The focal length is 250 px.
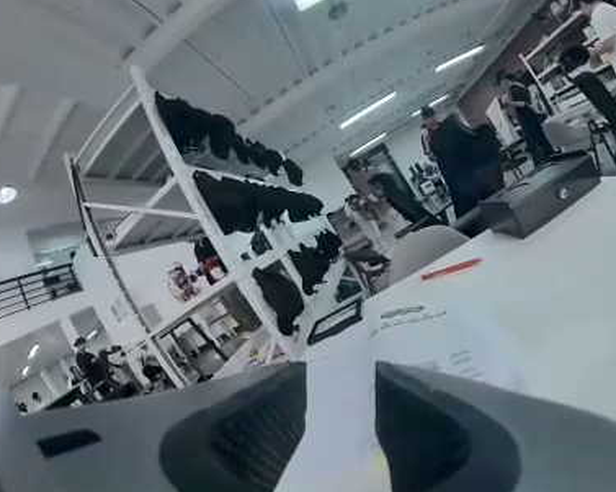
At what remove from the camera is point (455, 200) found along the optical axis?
1.21 m

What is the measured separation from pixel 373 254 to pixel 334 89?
275.4 centimetres

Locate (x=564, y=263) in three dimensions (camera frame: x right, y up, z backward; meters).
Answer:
(0.342, -0.026, -0.228)

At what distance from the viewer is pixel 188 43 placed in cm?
158.6

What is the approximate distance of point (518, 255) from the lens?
327 millimetres

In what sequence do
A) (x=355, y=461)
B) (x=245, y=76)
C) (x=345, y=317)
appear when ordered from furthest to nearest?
(x=245, y=76) > (x=345, y=317) > (x=355, y=461)

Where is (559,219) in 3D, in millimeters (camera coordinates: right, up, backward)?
(454, 47, -312)

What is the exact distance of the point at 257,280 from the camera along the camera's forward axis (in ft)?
2.76

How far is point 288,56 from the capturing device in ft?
7.74

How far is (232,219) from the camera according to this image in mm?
861

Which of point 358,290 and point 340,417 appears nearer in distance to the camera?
point 340,417

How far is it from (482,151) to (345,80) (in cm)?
319.5

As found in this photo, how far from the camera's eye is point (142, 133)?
3.391 feet

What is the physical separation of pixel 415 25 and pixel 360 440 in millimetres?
4115

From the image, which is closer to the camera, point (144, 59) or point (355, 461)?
point (355, 461)

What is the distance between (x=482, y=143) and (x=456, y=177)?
0.28m

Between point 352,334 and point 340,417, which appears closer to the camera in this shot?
point 340,417

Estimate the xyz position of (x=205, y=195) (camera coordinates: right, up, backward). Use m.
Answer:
(-0.355, 0.172, -0.820)

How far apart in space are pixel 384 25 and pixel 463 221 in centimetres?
320.2

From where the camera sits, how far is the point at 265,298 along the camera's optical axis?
0.82 meters

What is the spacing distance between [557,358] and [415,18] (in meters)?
4.08

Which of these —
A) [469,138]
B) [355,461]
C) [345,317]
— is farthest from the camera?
[469,138]

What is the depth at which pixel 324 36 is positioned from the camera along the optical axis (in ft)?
7.45
